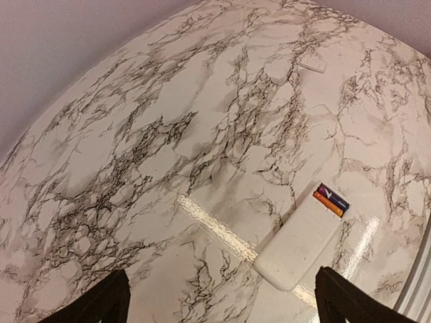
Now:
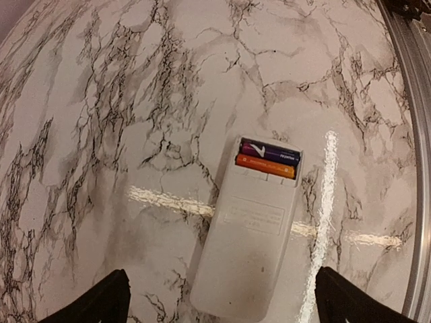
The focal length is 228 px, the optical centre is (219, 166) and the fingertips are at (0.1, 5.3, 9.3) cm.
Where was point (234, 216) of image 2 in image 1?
[301, 222]
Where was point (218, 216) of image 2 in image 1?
[292, 219]
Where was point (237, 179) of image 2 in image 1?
[310, 203]
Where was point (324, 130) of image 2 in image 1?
[368, 199]
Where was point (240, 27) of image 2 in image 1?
[342, 113]
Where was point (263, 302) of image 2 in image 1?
[297, 278]
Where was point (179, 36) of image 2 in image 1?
[302, 101]
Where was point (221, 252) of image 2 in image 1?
[286, 239]
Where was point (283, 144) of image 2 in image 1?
[342, 196]
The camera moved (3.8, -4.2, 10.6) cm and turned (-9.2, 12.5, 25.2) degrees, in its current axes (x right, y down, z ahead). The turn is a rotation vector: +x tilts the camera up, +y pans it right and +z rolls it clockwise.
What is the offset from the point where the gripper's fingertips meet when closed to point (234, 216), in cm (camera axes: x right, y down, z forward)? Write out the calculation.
Match in image 1: (301, 222)
Lens distortion: small
Without the rotation = (301, 222) rotated by (9.2, -12.5, -25.2) degrees = (256, 157)
Shift in y = 157 − 216 = -59 px
Pixels from centre = 157 − 166 = -9 px
Depth = (focal length × move down − pixels from centre × move ahead) ÷ shift = (228 × (-4.2) − (-9) × 10.6) ÷ (-59) = (-957.6 − (-95.4)) ÷ (-59) = -862.2 ÷ (-59) = 14.6 cm
Right of the camera = (x − centre x) × depth ÷ focal length = (234 − 219) × 14.6 ÷ 228 = 1.0 cm
Down from the camera = (y − centre y) × depth ÷ focal length = (216 − 166) × 14.6 ÷ 228 = 3.2 cm
From the fingertips = (right, down, depth) − fingertips = (1.0, 3.2, 14.6) − (0.1, 5.3, 9.3) = (0.9, -2.1, 5.3) cm
Between the fingers? no
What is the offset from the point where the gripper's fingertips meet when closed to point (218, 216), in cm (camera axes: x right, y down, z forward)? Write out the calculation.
Match in image 1: (292, 219)
Lens distortion: small
Without the rotation = (292, 219) rotated by (9.2, -12.5, -25.2) degrees = (247, 158)
Shift in y = 158 − 216 = -58 px
Pixels from centre = 158 − 166 = -8 px
Depth = (focal length × move down − pixels from centre × move ahead) ÷ shift = (228 × (-4.2) − (-8) × 10.6) ÷ (-58) = (-957.6 − (-84.8)) ÷ (-58) = -872.8 ÷ (-58) = 15.0 cm
Right of the camera = (x − centre x) × depth ÷ focal length = (218 − 219) × 15.0 ÷ 228 = -0.1 cm
Down from the camera = (y − centre y) × depth ÷ focal length = (216 − 166) × 15.0 ÷ 228 = 3.3 cm
From the fingertips = (right, down, depth) − fingertips = (-0.1, 3.3, 15.0) − (0.1, 5.3, 9.3) = (-0.2, -2.0, 5.7) cm
Between the fingers? no
